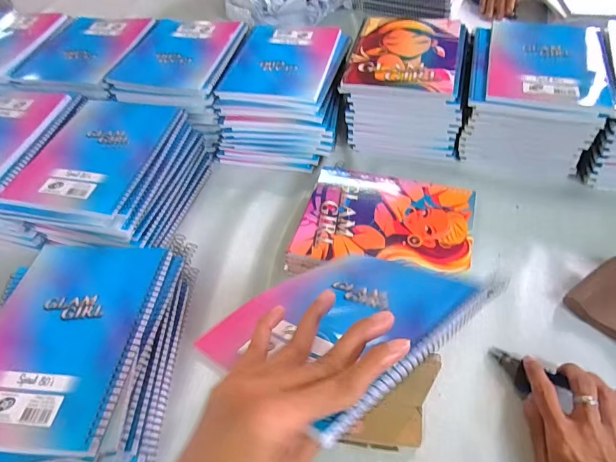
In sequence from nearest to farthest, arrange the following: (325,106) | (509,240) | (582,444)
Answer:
(582,444)
(509,240)
(325,106)

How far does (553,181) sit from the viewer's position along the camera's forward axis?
551 mm

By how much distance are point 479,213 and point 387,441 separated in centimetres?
31.1

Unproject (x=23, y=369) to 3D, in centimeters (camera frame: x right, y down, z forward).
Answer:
(-25.1, 12.2, 34.5)

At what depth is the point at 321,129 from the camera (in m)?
0.547

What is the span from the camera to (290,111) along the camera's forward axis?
541mm

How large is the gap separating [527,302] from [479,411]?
141 millimetres

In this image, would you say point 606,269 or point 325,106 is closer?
point 606,269

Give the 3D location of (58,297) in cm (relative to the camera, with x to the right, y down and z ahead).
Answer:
(-25.0, 6.7, 39.3)

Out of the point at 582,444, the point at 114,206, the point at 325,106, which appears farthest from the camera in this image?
the point at 325,106

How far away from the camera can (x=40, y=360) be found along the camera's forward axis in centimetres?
35.2

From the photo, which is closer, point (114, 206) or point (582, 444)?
point (582, 444)

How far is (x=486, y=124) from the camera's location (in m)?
0.529

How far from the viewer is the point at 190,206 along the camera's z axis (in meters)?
0.565

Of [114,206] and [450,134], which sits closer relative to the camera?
[114,206]

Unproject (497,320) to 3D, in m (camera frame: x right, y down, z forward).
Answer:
(0.208, 0.099, 0.430)

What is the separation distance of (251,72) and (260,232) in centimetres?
24.3

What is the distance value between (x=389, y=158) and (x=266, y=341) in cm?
42.0

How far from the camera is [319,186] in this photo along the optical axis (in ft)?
1.681

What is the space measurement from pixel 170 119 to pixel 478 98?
1.329 ft

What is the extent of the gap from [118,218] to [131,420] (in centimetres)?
21.2

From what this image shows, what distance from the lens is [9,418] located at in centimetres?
31.6

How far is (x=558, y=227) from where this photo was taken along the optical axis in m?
0.501
